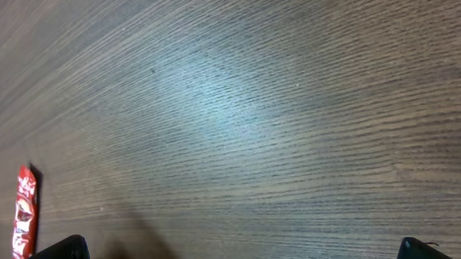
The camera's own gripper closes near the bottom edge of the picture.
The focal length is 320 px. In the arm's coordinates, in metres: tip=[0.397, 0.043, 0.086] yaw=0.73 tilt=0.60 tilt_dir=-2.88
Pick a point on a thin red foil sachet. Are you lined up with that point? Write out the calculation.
Thin red foil sachet: at (25, 220)
Where the gripper would land if lowered vertically: (335, 172)
Offset right in the image ~ -0.374 m
Offset up in the image ~ -0.121 m
Image right, in the arm's axes = (cos(yaw), sin(yaw)) = (cos(0.73), sin(0.73)) = (0.745, 0.667)
Image up, in the arm's axes = (-sin(yaw), cos(yaw)) = (-0.667, 0.745)
Move = offset right * image right + offset up * image up = -0.374 * (0.745, 0.667) + (-0.121) * (-0.667, 0.745) = (-0.198, -0.340) m
Target = tip + move = (0.397, 0.043) + (-0.198, -0.340) = (0.199, -0.297) m
Length of the move = sqrt((-0.198)**2 + (-0.340)**2) = 0.393 m
Lined up (within 0.02 m)? 0.393 >= 0.02, so no
